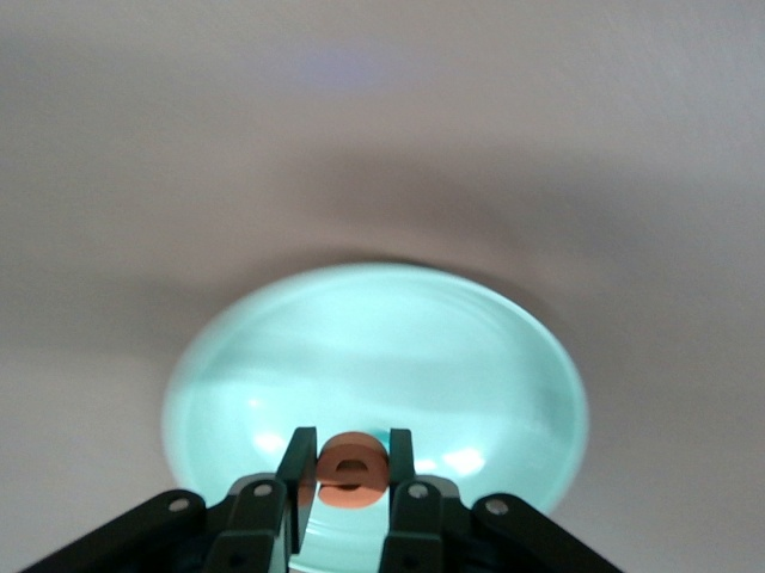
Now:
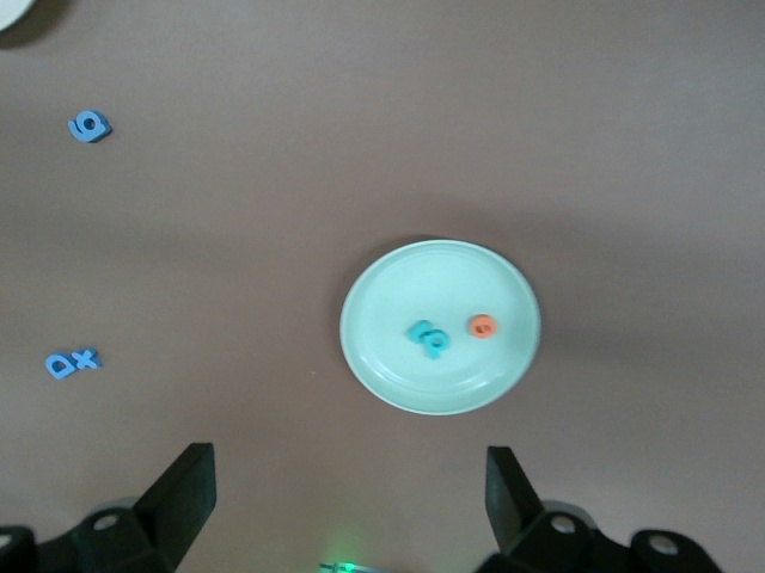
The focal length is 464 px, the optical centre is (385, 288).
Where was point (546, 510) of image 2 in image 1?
on the gripper
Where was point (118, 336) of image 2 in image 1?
out of view
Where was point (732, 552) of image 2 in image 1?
out of view
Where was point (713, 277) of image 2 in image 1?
out of view
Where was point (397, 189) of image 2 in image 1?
[276, 143]
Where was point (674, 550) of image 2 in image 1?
on the gripper
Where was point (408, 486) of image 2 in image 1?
out of view
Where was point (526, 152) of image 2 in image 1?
[582, 57]
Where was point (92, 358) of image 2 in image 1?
out of view
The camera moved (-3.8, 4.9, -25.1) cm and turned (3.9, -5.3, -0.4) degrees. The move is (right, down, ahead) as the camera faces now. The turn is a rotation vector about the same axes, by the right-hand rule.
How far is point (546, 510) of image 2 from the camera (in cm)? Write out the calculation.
In image 1: it moves with the camera, so can't triangulate
Depth by eye ≈ 11.4 cm
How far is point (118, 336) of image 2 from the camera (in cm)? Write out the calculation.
In image 1: out of view, so can't triangulate
Depth by eye ≈ 52.3 cm
